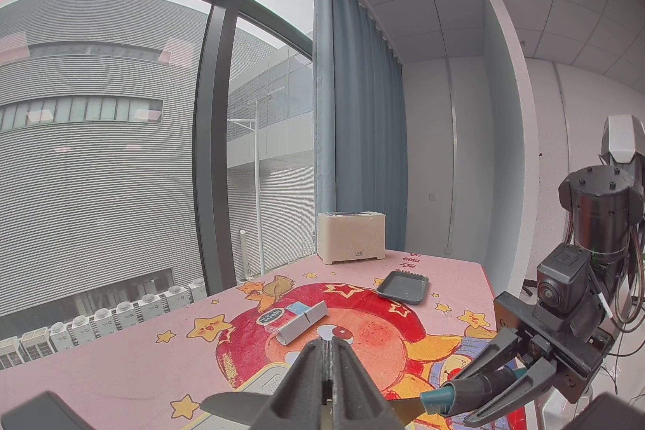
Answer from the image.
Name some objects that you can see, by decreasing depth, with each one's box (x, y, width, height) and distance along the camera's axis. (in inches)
- street lamp: [227, 86, 58, 190], 36.0 in
- white air conditioner unit: [187, 279, 20, 24], 31.4 in
- white air conditioner unit: [164, 285, 26, 26], 28.5 in
- beige toaster: [316, 212, 69, 52], 25.8 in
- white air conditioner unit: [138, 294, 26, 27], 24.9 in
- dark gray tray: [377, 270, 52, 35], 18.7 in

